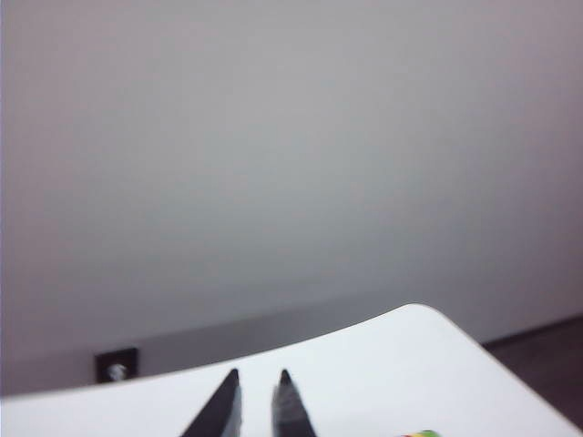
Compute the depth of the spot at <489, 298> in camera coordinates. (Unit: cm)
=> Roughly 150.3 centimetres.
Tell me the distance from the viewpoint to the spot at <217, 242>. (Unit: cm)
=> Roughly 88.8 centimetres.
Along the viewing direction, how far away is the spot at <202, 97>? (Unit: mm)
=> Roughly 722 millimetres.
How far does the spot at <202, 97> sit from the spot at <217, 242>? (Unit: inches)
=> Roughly 12.2 inches.
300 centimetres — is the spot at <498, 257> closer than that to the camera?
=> Yes.
